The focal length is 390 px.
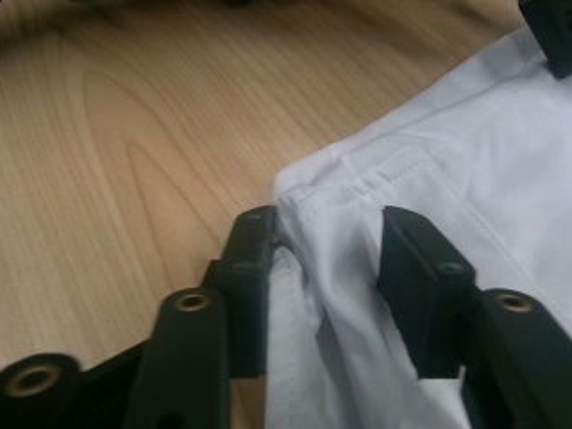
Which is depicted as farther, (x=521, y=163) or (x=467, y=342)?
(x=521, y=163)

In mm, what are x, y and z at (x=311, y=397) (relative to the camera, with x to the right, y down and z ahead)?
(5, 37, 78)

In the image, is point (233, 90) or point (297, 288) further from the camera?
point (233, 90)

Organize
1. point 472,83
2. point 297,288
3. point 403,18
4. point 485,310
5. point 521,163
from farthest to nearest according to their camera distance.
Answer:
point 403,18 > point 472,83 > point 521,163 > point 297,288 > point 485,310

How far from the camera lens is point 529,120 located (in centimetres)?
12.7

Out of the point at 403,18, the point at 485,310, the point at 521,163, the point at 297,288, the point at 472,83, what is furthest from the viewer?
the point at 403,18

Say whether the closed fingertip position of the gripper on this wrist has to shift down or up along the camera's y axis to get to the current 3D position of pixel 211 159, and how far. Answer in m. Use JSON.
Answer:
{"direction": "up", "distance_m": 0.024}

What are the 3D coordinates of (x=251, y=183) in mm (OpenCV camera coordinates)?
(-11, -10, 124)

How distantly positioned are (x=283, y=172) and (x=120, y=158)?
5.4 centimetres

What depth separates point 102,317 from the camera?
10.4 cm

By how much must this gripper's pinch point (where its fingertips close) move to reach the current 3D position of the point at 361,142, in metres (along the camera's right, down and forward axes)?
(0.012, -0.029, 0.007)

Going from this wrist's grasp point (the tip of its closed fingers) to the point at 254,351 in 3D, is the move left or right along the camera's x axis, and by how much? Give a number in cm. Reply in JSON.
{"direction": "left", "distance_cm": 1.7}

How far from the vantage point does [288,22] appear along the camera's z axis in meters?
0.161

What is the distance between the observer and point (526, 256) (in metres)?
0.098

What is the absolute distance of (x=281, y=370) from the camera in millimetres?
79

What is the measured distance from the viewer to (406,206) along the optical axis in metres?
0.103

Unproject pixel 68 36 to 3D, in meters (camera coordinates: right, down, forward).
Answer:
(-0.086, -0.070, 0.154)

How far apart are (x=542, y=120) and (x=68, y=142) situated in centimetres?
15.9

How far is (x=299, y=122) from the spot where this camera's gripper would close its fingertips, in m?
0.046

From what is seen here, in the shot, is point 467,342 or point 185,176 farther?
point 185,176

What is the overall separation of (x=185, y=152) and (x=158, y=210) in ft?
0.073

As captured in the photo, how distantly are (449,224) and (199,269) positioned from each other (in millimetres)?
69

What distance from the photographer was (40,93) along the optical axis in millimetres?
140

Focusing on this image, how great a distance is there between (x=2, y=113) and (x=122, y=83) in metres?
0.041

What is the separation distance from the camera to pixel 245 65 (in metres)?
0.149

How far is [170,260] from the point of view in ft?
0.367

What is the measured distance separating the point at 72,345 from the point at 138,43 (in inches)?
4.48
